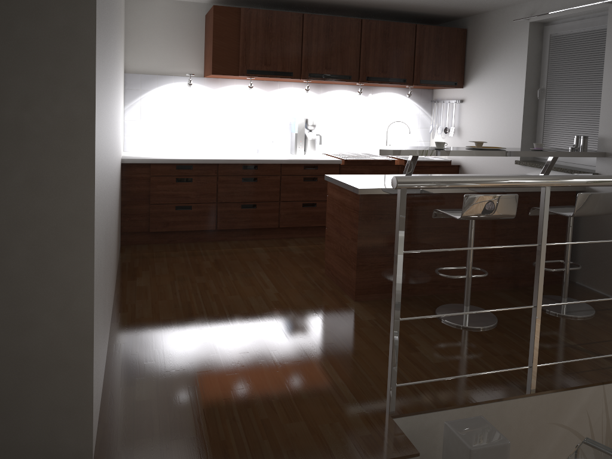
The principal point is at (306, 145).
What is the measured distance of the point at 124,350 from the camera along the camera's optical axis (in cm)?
278

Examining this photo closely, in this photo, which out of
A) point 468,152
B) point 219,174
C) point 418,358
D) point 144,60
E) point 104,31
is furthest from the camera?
point 144,60

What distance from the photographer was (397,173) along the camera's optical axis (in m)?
5.53

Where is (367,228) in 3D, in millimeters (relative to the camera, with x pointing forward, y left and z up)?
(3589, -424, -568)

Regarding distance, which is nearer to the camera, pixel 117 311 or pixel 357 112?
pixel 117 311

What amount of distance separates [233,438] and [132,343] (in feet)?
3.37

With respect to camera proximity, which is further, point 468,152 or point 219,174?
point 219,174

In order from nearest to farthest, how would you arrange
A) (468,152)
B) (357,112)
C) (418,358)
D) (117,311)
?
(418,358) → (117,311) → (468,152) → (357,112)

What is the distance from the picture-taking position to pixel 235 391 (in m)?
2.43

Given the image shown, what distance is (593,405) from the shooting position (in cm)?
263

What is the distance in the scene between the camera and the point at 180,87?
17.7ft

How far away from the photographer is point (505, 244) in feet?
13.0

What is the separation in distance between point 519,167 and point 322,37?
2.23 metres

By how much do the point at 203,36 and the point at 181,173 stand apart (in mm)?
1506

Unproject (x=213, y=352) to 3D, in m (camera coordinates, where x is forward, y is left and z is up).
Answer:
(2.80, 0.50, -1.10)

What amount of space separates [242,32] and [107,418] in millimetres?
3502

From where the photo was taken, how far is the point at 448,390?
2505 mm

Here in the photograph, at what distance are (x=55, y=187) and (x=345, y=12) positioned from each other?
14.2 ft

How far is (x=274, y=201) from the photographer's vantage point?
16.8ft

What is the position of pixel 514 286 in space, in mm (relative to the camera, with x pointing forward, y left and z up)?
(4009, -1600, -1079)

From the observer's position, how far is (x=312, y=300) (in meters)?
3.59

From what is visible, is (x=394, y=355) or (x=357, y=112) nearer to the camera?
(x=394, y=355)

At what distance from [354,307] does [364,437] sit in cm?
138
